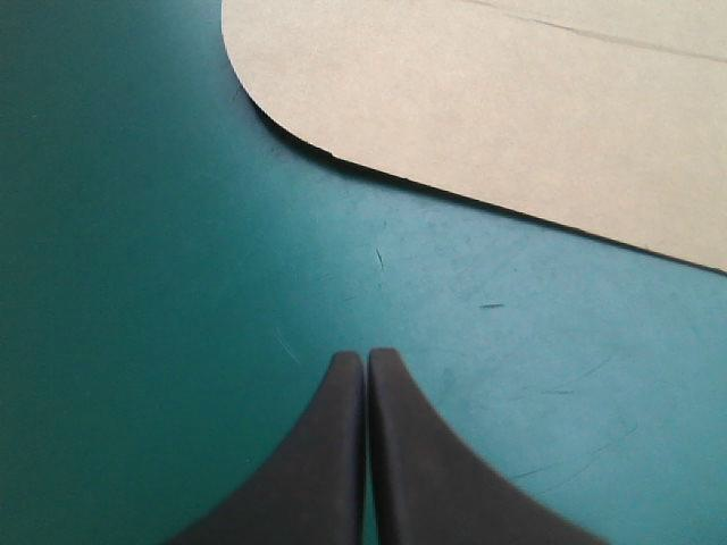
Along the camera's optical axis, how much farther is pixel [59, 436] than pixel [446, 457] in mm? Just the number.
159
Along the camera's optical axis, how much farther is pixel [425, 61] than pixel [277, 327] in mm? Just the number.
36
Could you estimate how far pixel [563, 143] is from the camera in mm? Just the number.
244
